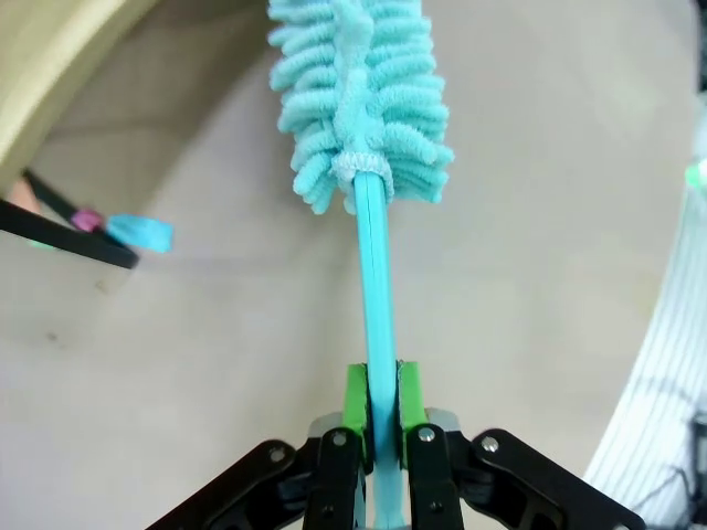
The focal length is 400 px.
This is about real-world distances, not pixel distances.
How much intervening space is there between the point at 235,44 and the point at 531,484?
33.4 centimetres

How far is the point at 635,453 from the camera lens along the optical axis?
451mm

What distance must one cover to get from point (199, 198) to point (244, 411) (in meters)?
0.15

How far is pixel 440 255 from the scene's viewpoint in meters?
0.28

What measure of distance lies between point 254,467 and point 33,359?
259 mm

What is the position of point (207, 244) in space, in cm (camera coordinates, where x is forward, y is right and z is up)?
(25.4, -10.4, 2.5)

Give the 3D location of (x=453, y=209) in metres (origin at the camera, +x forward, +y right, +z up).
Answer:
(0.282, 0.066, 0.052)

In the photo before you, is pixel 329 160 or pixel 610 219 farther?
pixel 610 219

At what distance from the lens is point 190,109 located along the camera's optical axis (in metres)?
0.26

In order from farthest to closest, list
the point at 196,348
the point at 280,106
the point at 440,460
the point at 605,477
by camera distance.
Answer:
the point at 605,477 > the point at 280,106 > the point at 196,348 > the point at 440,460

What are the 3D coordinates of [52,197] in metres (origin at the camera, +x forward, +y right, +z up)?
(0.238, -0.239, 0.065)

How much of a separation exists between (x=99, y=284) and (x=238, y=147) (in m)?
0.14

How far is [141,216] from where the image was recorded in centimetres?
24.8

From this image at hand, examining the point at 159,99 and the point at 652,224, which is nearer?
the point at 159,99

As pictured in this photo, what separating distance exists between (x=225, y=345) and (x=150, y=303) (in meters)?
0.06

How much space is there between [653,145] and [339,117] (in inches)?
15.16

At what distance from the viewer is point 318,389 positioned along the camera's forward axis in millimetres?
257

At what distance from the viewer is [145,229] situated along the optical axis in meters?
0.25

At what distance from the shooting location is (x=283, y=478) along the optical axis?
91 mm

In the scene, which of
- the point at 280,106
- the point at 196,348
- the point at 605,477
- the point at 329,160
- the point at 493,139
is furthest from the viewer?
the point at 605,477

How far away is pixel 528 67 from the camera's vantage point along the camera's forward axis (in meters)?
0.31

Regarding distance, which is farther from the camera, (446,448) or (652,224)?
(652,224)

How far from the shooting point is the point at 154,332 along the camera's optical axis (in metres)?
0.24
